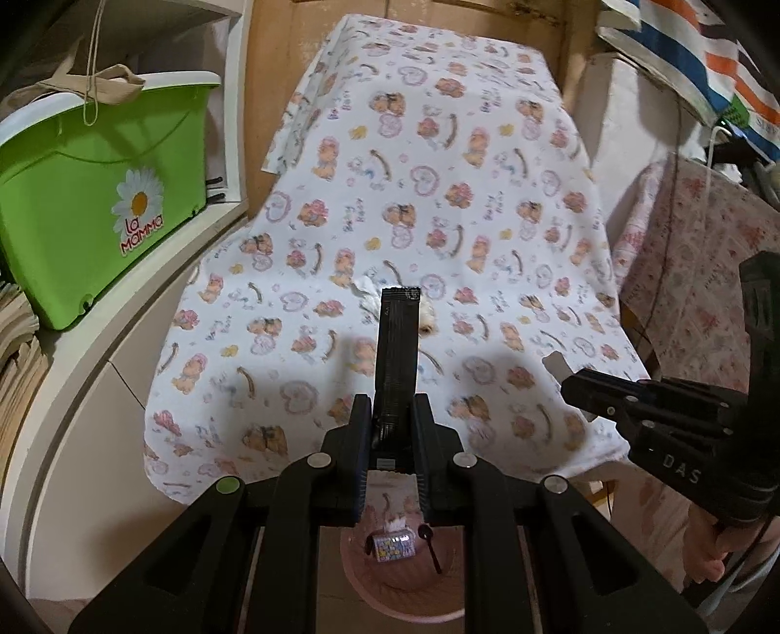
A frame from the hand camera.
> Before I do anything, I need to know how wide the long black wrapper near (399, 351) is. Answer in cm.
I'd say 2 cm.
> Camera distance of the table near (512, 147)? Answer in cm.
Approximately 28 cm.
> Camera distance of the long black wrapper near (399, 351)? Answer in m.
The long black wrapper near (399, 351) sits about 0.14 m away.
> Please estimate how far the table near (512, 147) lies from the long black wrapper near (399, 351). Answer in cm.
I get 30 cm.
